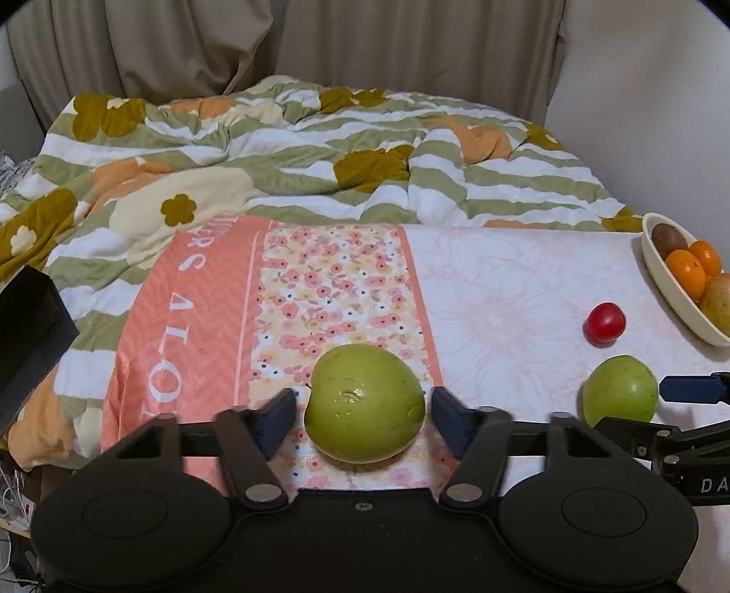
- the spot at pixel [111, 322] depth (from camera): 15.9 inches.
- the spot at pixel [263, 337] depth (from camera): 7.8 inches.
- the spot at pixel [289, 56] depth (from camera): 37.2 inches.
- the spot at pixel [340, 583] depth (from camera): 1.6 inches.
